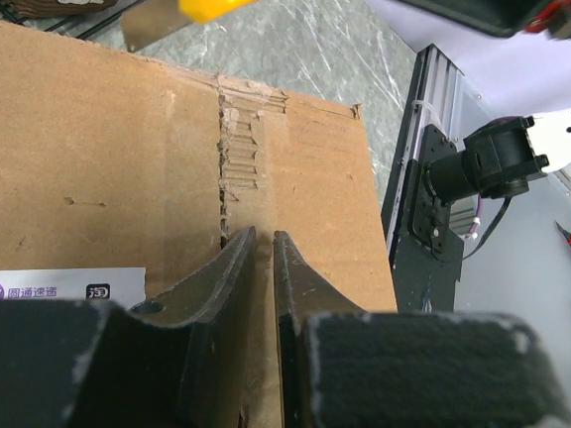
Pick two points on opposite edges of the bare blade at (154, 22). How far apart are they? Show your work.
Real size ~ 1.4 cm
Edges: (143, 2), (162, 37)
Size in the image = sqrt((162 - 143)**2 + (37 - 2)**2) = 40 px
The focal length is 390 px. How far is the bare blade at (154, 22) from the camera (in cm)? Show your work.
Depth = focal length * real size / size in the image = 390 * 1.4 / 40 = 13.7 cm
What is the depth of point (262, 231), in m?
0.155
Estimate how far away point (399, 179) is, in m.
0.527
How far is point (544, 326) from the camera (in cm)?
62.5
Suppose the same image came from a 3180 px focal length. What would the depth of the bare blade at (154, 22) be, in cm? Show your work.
Depth = focal length * real size / size in the image = 3180 * 1.4 / 40 = 111.3 cm
